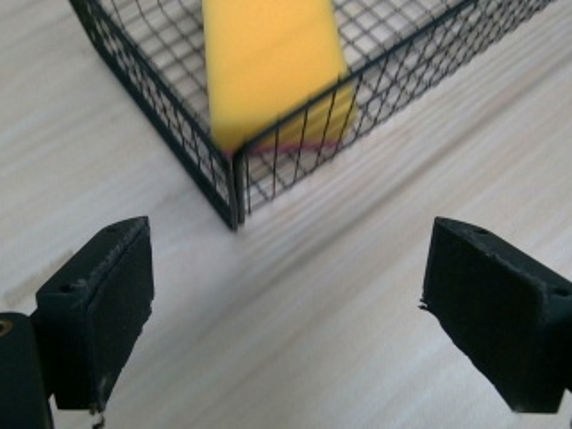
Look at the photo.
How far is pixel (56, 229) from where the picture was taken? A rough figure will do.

~191 millimetres

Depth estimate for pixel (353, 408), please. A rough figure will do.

~173 millimetres

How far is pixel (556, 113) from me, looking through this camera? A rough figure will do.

~228 millimetres

